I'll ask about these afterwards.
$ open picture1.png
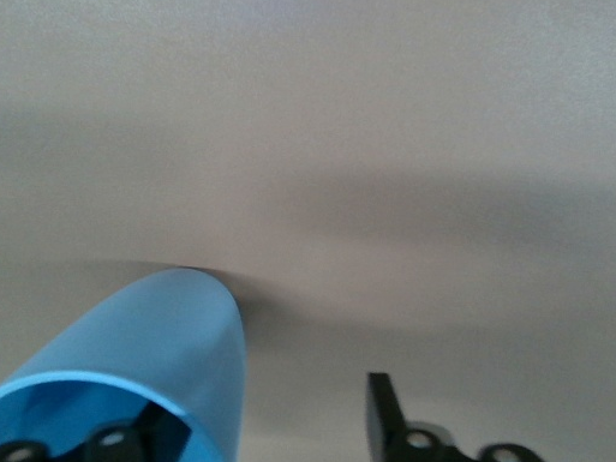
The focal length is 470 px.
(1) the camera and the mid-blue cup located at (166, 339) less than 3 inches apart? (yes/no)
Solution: no
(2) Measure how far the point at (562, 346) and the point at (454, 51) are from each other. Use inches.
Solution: 6 inches
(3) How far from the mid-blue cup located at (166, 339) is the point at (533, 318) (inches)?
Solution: 7 inches
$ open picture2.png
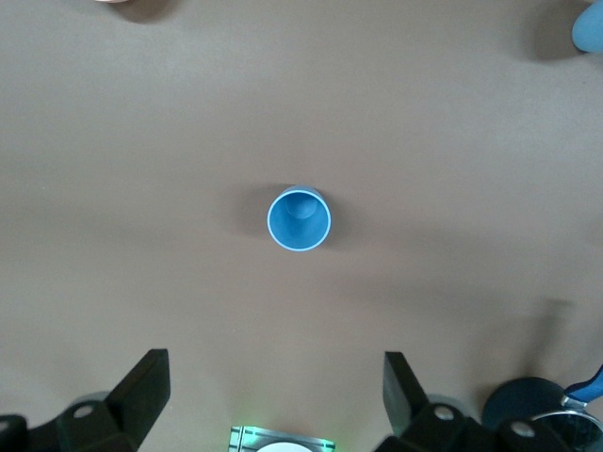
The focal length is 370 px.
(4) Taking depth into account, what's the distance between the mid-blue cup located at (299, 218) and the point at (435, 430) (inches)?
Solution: 18 inches
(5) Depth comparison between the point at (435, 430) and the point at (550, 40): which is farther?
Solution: the point at (550, 40)
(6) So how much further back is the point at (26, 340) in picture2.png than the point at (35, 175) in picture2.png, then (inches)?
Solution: 3 inches
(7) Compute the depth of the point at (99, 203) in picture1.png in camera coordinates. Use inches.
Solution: 8 inches
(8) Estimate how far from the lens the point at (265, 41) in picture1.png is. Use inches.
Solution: 8 inches
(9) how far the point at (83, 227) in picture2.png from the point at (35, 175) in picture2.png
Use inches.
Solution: 4 inches
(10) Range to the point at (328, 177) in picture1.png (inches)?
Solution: 8 inches
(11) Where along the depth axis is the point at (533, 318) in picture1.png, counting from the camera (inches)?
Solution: 9 inches
